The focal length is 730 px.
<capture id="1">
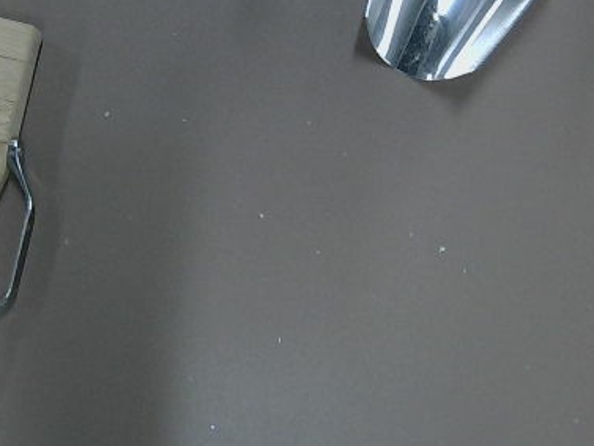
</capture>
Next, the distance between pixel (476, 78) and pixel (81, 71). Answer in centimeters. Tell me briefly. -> Straight-line distance, pixel (476, 78) to pixel (81, 71): 22.2 centimetres.
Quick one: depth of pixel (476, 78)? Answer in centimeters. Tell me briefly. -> Looking through the camera, pixel (476, 78) is about 41.1 centimetres away.
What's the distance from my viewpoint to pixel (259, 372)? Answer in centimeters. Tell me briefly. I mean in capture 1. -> Pixel (259, 372) is at a depth of 40.6 centimetres.
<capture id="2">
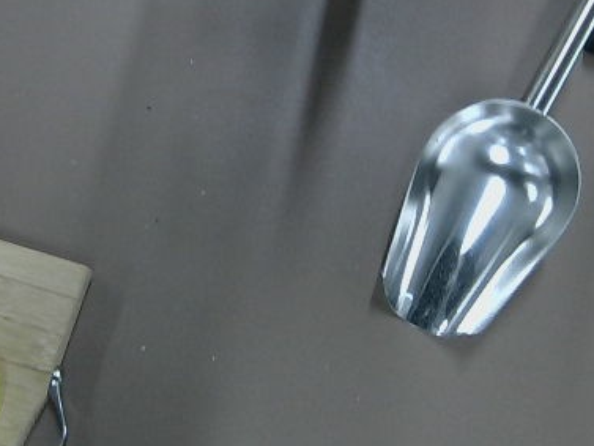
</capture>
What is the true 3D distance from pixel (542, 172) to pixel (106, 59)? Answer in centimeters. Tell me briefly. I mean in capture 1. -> distance from pixel (542, 172) to pixel (106, 59) is roughly 25.3 centimetres
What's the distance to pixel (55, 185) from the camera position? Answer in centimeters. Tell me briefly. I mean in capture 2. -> In camera coordinates, pixel (55, 185) has a depth of 45.9 centimetres.
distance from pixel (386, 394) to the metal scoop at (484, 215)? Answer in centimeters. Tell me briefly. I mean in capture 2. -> A string stretched from pixel (386, 394) to the metal scoop at (484, 215) would measure 12.5 centimetres.
